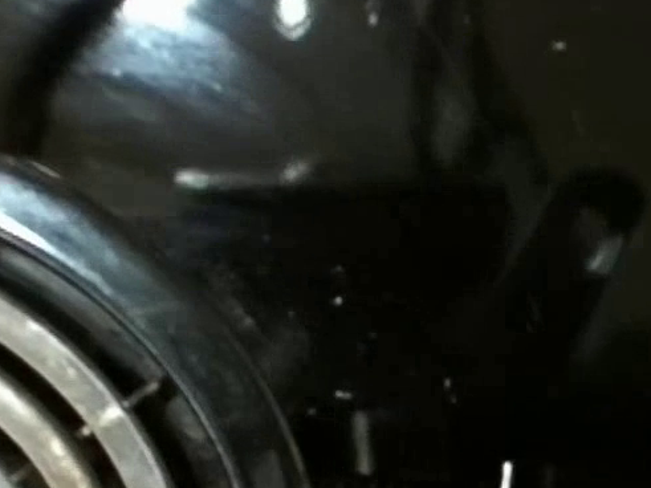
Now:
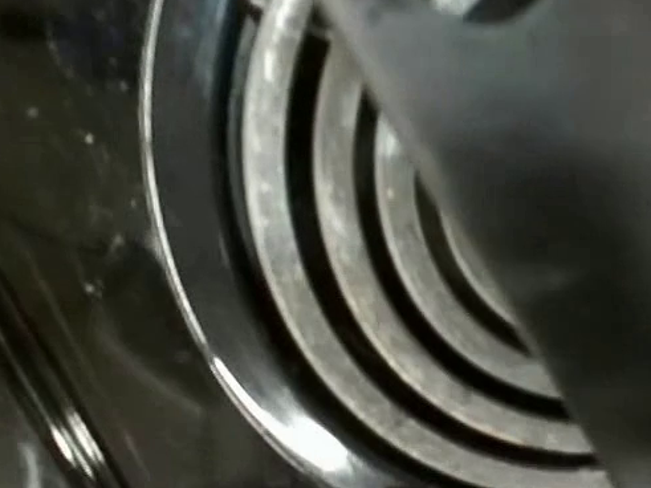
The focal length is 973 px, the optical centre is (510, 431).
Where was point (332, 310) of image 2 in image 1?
out of view
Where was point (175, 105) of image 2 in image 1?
out of view
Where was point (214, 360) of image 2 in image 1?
out of view
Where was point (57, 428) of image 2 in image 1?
out of view
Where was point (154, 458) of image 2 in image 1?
out of view
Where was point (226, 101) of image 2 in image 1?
out of view
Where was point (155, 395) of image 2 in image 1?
out of view
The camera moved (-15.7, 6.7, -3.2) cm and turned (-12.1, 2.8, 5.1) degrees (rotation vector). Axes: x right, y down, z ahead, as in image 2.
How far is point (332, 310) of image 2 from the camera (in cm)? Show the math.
In image 1: out of view, so can't triangulate
Depth by eye ≈ 19.3 cm
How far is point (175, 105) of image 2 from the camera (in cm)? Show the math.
In image 1: out of view, so can't triangulate
Depth by eye ≈ 17.7 cm
